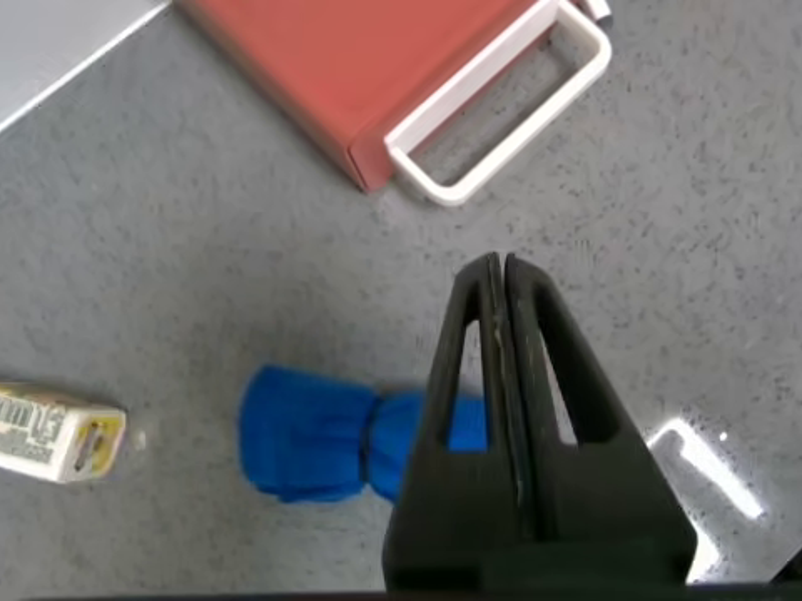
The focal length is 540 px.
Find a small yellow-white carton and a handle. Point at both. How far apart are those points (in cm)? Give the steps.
Small yellow-white carton: at (29, 431), depth ~ 29.8 cm
Handle: at (500, 109), depth ~ 37.2 cm
Difference in the image plane ~ 33.8 cm
Depth difference = 37.2 - 29.8 = 7.4 cm
Total distance = sqrt(difference in the image plane**2 + depth difference**2) = sqrt(33.8**2 + 7.4**2) = 34.6 cm
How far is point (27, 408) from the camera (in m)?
0.301
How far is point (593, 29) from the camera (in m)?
0.330
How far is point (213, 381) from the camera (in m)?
0.344
